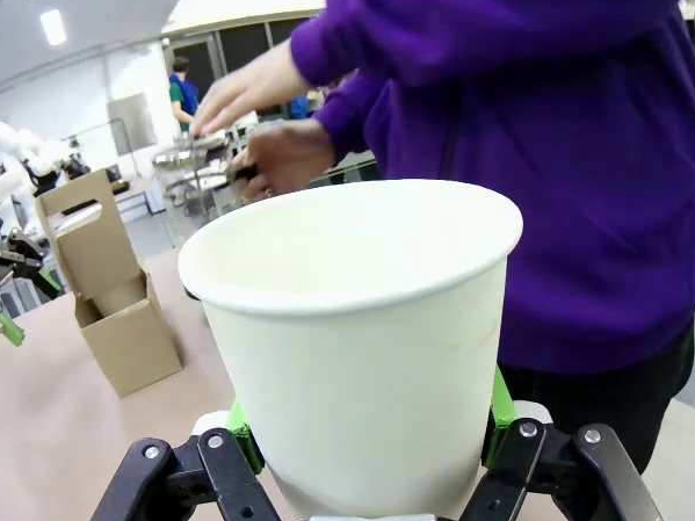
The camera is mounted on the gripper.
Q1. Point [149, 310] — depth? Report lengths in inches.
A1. 15.3 inches

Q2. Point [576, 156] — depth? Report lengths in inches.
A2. 9.5 inches

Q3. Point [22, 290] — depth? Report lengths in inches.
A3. 65.4 inches

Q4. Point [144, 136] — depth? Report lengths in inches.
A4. 211.0 inches

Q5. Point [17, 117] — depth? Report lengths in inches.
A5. 169.5 inches

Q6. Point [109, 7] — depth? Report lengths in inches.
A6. 129.1 inches

